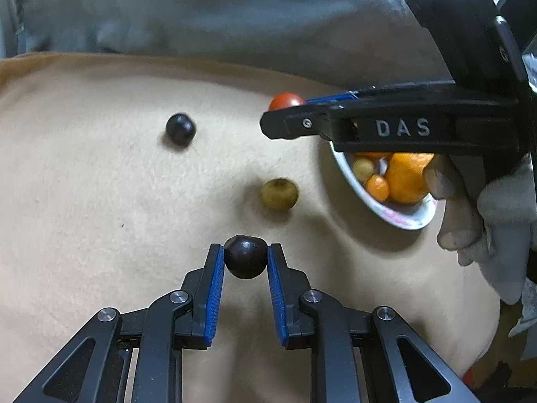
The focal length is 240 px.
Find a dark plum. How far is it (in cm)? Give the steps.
Position in the image: (245, 255)
Opposite edges: (245, 235), (245, 279)
Size in pixels = 279 - 235 = 44 px
True size ≈ 2.2 cm
Distance from the camera = focal length * true size / size in pixels = 240 * 2.2 / 44 = 12.0 cm
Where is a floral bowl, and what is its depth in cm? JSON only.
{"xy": [402, 219], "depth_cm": 20.5}
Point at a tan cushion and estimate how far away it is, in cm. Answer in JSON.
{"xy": [54, 203], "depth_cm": 14.6}
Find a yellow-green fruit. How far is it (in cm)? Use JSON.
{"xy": [278, 194], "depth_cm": 18.3}
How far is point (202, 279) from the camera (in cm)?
8.6
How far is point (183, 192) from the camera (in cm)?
18.5
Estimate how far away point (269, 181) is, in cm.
19.2
